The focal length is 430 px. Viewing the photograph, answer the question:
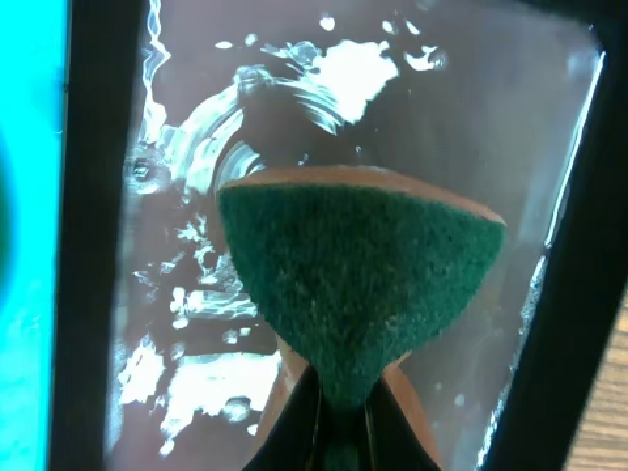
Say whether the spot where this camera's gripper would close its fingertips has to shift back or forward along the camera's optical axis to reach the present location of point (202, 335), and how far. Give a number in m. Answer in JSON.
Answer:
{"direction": "forward", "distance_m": 0.083}

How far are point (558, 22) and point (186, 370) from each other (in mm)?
202

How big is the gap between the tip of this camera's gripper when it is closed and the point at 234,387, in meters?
0.103

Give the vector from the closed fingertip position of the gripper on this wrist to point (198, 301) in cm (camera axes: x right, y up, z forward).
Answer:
(-5.2, 0.8, 8.0)

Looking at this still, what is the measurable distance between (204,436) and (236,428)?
1.4 cm

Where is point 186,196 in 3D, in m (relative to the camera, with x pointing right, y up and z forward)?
(-0.048, 0.015, 0.164)

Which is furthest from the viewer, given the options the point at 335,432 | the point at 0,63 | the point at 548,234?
the point at 548,234

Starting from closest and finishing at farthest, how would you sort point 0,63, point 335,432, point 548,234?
1. point 335,432
2. point 0,63
3. point 548,234

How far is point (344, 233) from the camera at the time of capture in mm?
79

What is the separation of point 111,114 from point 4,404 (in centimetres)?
12.9

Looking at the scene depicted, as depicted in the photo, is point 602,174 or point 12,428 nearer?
point 602,174

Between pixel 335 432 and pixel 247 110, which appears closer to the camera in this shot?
pixel 335 432

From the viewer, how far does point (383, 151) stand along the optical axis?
163mm

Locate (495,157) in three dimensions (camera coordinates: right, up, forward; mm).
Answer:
(73, 31, 165)

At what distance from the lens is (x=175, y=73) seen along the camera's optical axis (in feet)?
0.504

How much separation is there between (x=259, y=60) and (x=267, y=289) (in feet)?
0.337

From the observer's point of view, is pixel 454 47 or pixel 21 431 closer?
pixel 454 47

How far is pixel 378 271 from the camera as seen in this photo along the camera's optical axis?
0.078 m

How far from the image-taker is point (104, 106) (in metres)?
0.142

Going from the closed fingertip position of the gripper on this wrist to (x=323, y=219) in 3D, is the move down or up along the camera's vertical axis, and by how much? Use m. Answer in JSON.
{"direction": "up", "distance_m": 0.038}

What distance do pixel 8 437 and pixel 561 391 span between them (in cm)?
22.6

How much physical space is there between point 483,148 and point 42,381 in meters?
0.201

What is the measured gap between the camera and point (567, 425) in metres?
0.154

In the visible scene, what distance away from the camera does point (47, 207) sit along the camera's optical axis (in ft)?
0.531

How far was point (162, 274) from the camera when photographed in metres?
0.171

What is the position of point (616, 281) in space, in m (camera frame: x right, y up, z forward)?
(0.106, -0.016, 0.141)

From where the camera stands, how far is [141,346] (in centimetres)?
17.8
